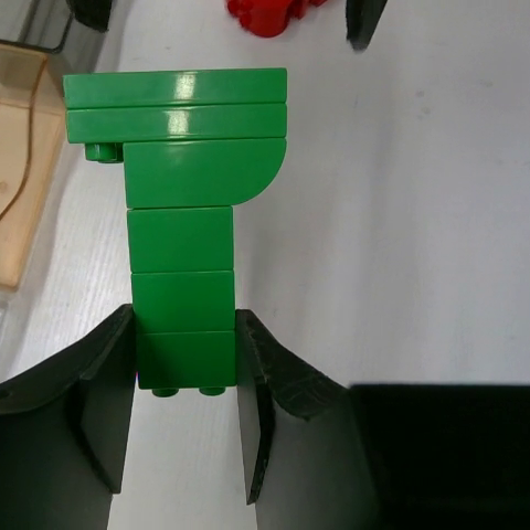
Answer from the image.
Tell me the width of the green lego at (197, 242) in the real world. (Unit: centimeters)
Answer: 1.9 cm.
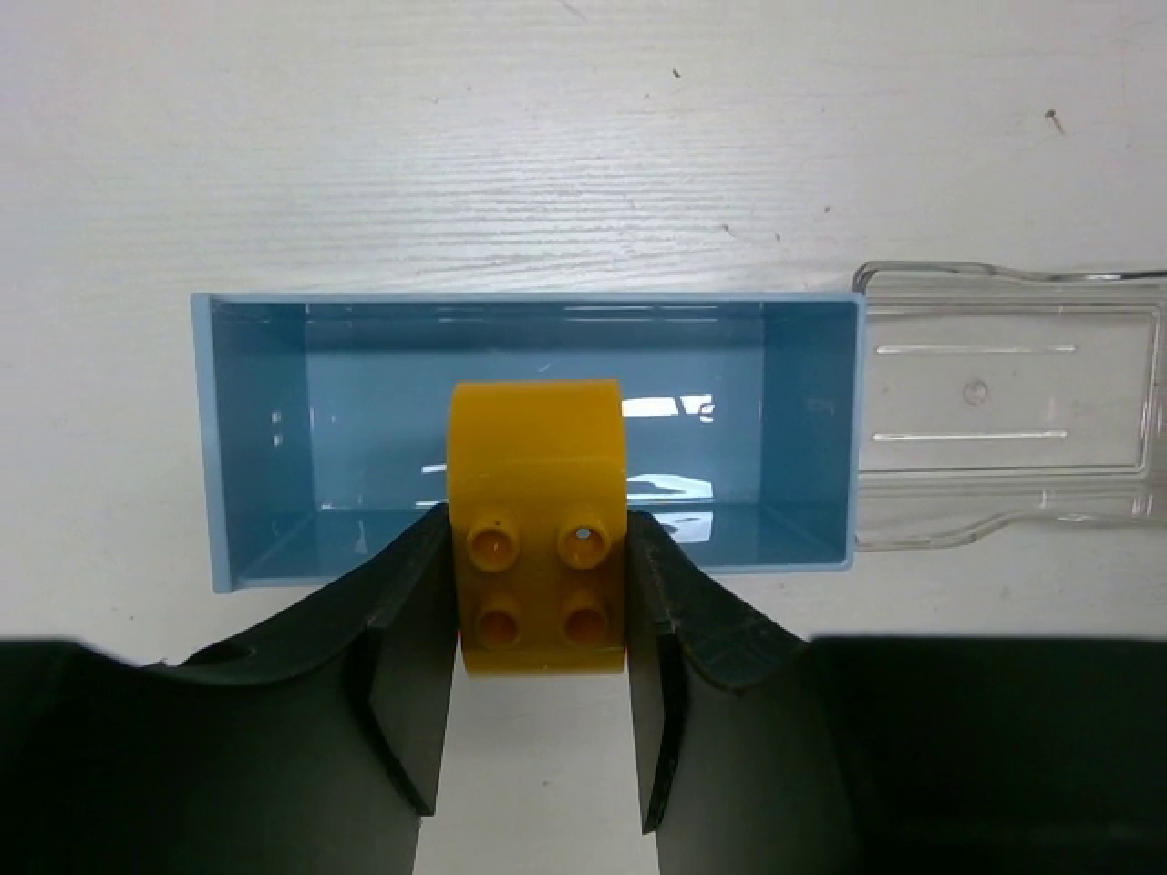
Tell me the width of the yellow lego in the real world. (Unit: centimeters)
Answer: 3.1 cm.
